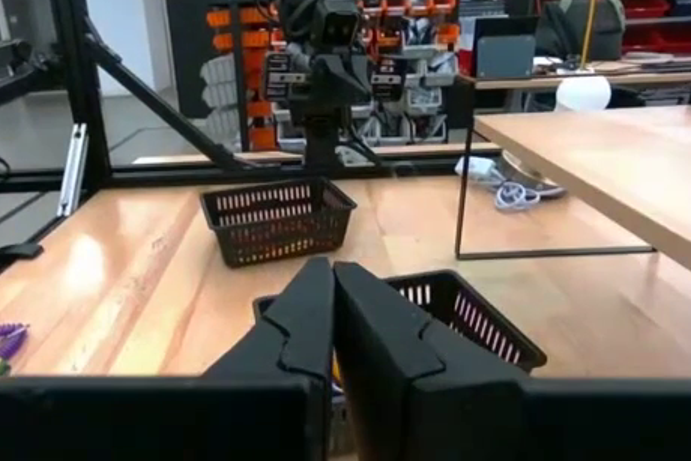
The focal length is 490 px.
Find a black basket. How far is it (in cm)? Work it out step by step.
Position in the image: (274, 221)
Endpoints: (213, 231), (350, 210)
Size in pixels = sqrt((350 - 213)**2 + (231 - 210)**2) = 139 px
Physical size ~ 14.3 cm
Depth = focal length * physical size / size in pixels = 490 * 14.3 / 139 = 50.4 cm
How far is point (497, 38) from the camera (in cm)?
207.4
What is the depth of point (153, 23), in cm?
450.3
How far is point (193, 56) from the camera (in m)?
3.647
